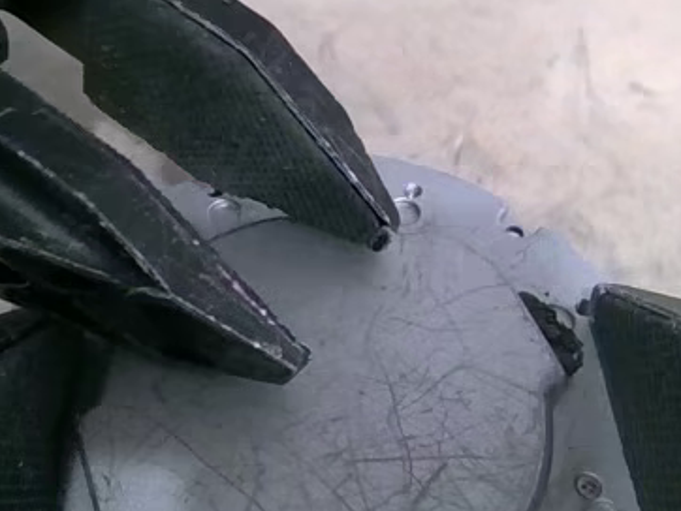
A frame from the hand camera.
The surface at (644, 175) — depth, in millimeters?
Approximately 159 millimetres.
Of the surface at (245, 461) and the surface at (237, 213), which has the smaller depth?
I'd say the surface at (245, 461).
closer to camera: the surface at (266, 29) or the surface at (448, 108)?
The surface at (266, 29).
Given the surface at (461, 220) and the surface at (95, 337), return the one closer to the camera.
The surface at (95, 337) is closer.
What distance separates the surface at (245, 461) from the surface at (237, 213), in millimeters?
About 39 millimetres, straight-line.
